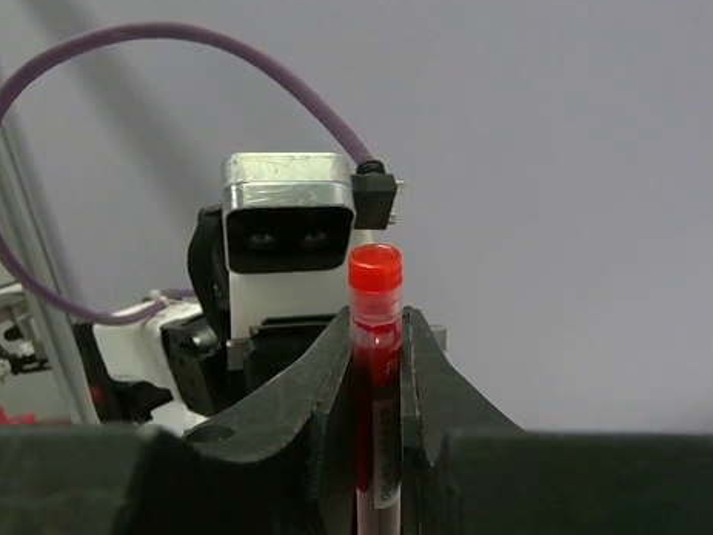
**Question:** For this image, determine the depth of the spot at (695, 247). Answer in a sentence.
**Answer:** Looking through the camera, the spot at (695, 247) is about 68.1 centimeters away.

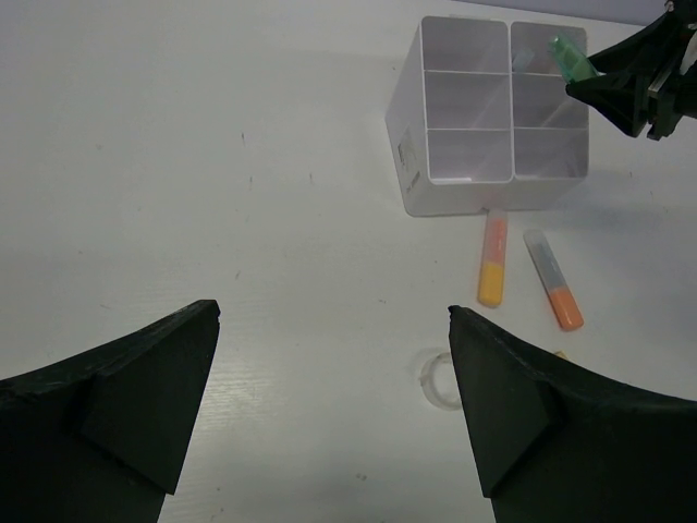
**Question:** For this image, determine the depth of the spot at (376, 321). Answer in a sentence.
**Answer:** Looking through the camera, the spot at (376, 321) is about 41.8 centimeters away.

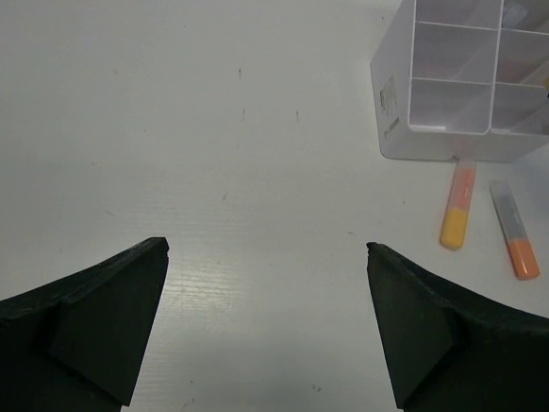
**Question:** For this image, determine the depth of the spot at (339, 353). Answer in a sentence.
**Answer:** Looking through the camera, the spot at (339, 353) is about 36.5 centimeters away.

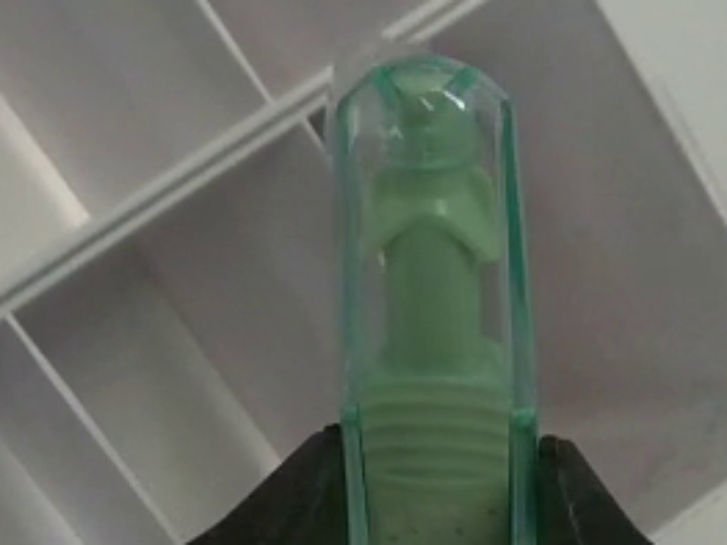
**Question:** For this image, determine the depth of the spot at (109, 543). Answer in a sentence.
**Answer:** Looking through the camera, the spot at (109, 543) is about 23.5 centimeters away.

